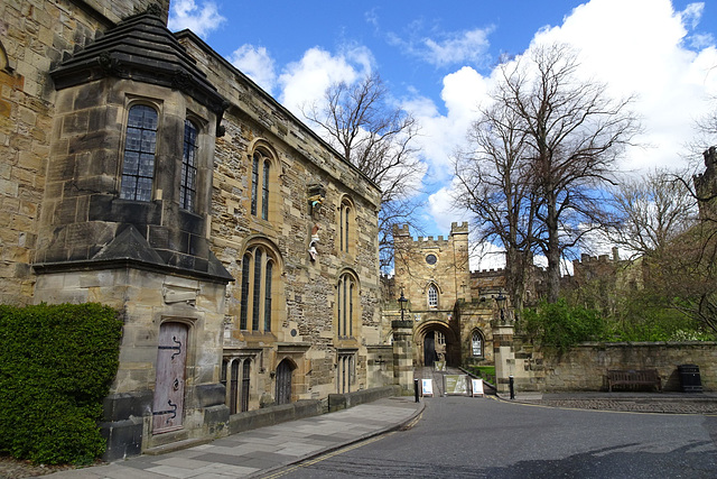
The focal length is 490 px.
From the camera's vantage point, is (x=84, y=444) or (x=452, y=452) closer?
(x=84, y=444)

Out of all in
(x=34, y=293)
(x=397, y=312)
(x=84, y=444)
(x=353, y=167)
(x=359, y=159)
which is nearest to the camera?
(x=84, y=444)

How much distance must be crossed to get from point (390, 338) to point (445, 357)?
750cm

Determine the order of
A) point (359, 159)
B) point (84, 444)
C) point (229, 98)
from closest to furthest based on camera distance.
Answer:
point (84, 444)
point (229, 98)
point (359, 159)

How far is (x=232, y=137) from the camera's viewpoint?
40.4 ft

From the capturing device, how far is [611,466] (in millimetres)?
7512

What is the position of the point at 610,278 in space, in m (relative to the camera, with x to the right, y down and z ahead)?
(16.77, 2.61, 32.91)

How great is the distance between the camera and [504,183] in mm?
27094

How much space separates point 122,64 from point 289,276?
7261 millimetres

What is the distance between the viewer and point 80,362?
7.05 meters

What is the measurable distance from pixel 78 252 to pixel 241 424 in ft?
15.1

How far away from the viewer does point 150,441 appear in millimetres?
7852

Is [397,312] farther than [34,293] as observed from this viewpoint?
Yes

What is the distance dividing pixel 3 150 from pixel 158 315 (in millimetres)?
3581

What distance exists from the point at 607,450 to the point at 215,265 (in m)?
7.95

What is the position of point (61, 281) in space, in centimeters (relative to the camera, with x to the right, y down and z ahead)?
(-485, 68, 805)

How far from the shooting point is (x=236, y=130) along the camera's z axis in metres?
12.5

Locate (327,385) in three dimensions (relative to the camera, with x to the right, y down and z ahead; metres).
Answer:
(-0.98, 4.65, 15.76)

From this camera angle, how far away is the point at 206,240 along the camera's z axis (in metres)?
9.62

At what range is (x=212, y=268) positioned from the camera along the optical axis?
31.4 ft

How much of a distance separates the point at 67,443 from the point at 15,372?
1.27 metres

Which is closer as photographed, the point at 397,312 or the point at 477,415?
the point at 477,415

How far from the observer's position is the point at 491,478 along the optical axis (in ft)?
22.3
